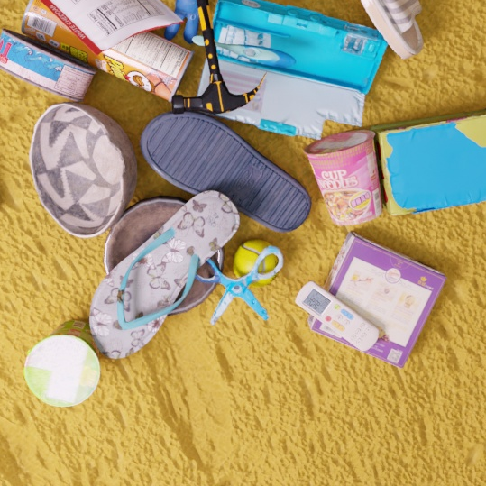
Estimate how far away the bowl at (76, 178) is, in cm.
109.5
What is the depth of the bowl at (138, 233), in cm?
112.9
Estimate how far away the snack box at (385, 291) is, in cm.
115.5
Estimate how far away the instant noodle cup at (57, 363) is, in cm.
112.5
